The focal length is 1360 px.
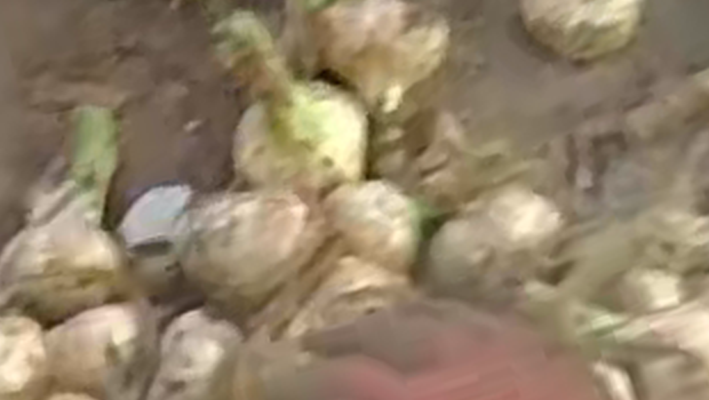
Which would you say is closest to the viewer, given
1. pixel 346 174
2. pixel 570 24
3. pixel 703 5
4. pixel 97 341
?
pixel 97 341

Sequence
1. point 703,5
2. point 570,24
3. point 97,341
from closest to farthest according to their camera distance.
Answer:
point 97,341 → point 570,24 → point 703,5

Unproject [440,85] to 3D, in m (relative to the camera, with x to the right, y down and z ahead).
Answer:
(0.041, -0.055, 0.658)

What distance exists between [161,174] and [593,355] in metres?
0.227

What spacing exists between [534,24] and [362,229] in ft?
0.542

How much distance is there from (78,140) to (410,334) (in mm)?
242

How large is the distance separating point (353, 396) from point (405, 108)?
0.740ft

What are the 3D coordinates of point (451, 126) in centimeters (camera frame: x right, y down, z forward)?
(4.5, -3.4, 63.9)

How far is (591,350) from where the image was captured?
0.526m

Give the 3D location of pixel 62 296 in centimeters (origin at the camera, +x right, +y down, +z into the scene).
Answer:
(-12.0, 3.9, 55.4)

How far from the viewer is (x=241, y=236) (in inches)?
21.59

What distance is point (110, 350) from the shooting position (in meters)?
0.540

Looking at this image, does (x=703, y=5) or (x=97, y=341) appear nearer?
(x=97, y=341)

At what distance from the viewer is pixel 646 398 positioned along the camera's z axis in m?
0.522

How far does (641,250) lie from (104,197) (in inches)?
9.18

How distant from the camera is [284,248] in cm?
54.8

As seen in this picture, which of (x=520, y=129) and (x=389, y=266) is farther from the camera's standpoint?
(x=520, y=129)

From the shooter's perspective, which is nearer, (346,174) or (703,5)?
(346,174)

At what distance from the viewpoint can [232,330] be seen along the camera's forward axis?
0.540m

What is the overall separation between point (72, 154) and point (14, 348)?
133 mm

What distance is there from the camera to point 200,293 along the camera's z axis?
56.4cm

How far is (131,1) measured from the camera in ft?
2.280
